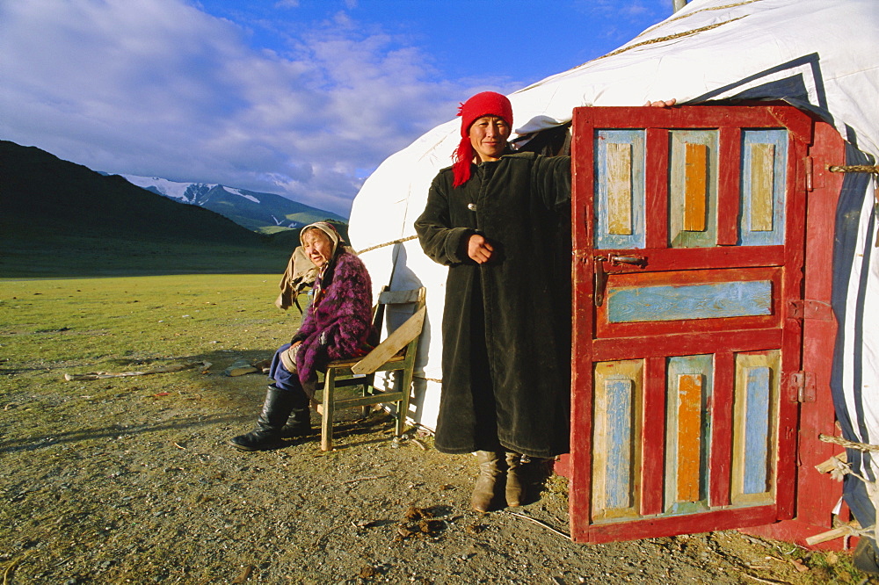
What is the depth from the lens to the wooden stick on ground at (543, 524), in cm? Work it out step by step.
Edges: (508, 512), (572, 539)
True span parallel to the image plane ~ 31.8 cm
Span in the image = sqrt((572 - 508)**2 + (539 - 512)**2) = 69 px
Focal length ~ 550 px
Distance from the camera = focal length * true span / span in the image = 550 * 31.8 / 69 = 253.5 cm
